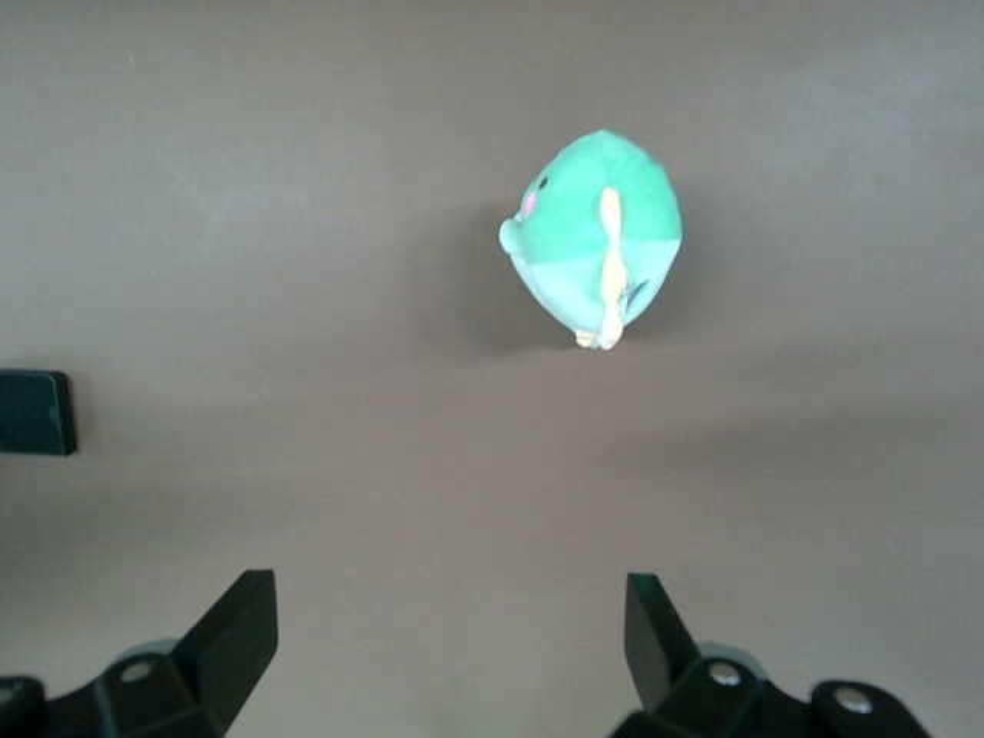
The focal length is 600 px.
planar gripper move to the plush toy ... Right 0.073m, up 0.116m
the plush toy depth along approach from fingertips ... 0.205m
